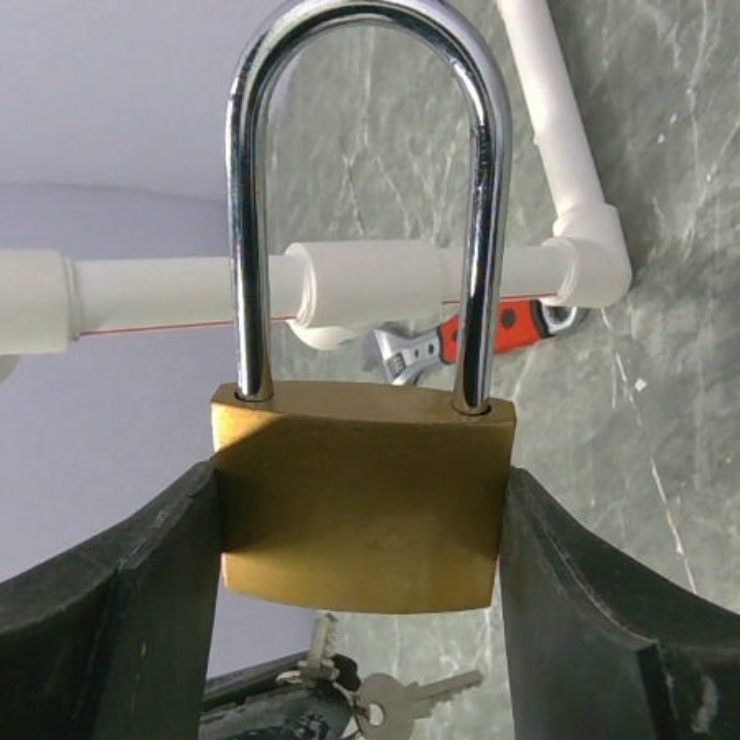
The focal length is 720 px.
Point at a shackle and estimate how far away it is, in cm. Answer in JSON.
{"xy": [445, 42], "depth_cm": 10.6}
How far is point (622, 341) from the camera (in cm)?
37.8
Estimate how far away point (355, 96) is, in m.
0.61
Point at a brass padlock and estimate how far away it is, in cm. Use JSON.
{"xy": [363, 468], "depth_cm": 13.3}
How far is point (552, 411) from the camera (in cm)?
42.9
